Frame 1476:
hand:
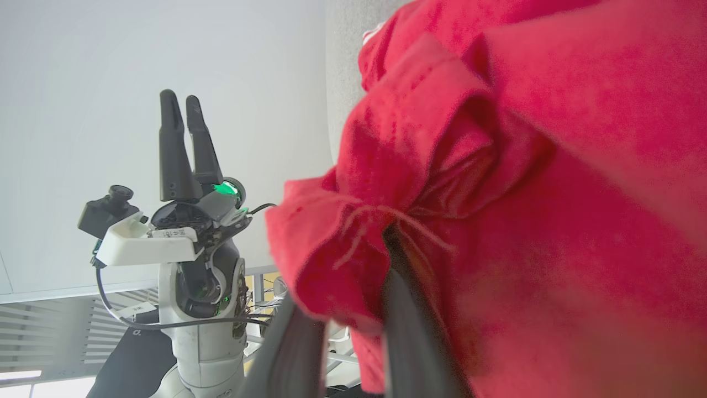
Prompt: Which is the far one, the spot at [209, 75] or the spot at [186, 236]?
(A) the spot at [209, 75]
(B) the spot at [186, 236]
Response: A

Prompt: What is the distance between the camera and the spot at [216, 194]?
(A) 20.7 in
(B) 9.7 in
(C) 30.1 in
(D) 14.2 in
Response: B

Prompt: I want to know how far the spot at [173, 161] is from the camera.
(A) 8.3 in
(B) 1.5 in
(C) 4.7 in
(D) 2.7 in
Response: A

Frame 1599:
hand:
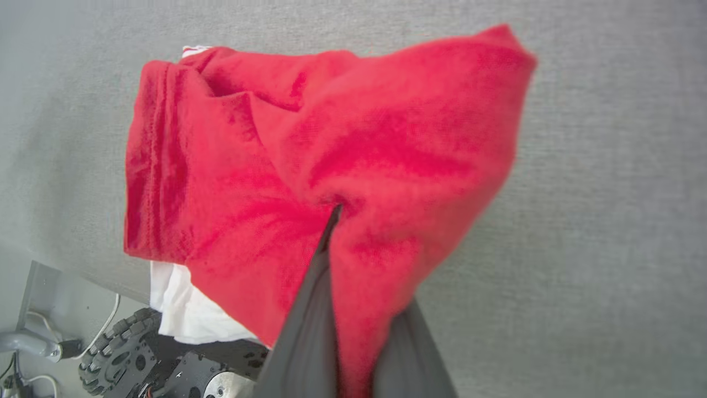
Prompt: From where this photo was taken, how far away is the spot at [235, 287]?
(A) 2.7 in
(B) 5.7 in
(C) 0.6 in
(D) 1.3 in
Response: B

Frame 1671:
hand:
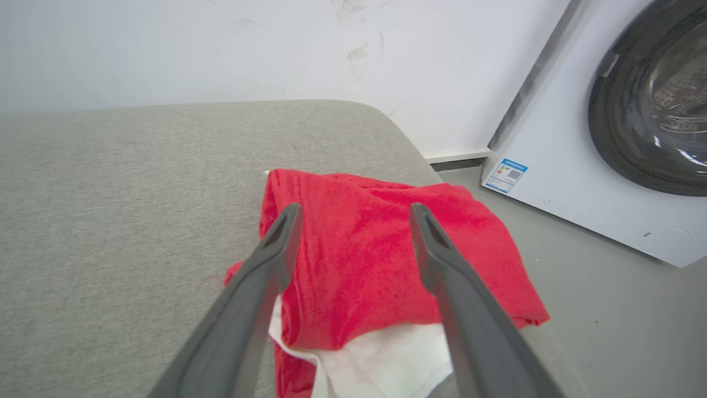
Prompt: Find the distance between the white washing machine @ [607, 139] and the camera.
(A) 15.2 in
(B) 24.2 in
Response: B

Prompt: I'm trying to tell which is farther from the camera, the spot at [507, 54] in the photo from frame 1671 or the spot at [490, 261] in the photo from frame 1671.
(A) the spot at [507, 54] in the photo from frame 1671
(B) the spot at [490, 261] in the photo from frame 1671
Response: A

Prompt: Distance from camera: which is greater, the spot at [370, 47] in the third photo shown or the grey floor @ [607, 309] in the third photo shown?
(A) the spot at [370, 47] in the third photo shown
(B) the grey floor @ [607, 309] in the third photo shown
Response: B

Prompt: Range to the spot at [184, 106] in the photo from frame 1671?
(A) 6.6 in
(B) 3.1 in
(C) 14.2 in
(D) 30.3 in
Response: C

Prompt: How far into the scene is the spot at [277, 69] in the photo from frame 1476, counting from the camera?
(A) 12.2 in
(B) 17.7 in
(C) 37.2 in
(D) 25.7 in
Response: D

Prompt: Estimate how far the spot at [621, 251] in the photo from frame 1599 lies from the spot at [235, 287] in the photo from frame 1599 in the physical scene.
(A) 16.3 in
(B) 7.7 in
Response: B

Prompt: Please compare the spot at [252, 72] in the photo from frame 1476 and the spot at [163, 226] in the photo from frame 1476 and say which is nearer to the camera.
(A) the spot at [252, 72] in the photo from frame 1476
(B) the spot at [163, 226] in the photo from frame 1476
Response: B

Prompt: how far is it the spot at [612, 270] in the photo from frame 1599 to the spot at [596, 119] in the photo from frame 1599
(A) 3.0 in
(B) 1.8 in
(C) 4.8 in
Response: A

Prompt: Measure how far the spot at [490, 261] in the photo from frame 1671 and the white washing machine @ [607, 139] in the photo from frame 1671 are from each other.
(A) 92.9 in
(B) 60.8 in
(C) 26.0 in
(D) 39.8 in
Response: C

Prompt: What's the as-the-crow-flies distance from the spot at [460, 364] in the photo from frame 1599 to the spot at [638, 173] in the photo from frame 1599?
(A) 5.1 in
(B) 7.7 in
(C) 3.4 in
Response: A

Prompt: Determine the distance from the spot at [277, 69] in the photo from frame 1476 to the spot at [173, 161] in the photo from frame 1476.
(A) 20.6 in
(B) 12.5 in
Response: A

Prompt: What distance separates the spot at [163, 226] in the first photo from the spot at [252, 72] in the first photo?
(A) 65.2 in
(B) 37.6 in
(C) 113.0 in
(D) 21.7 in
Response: D

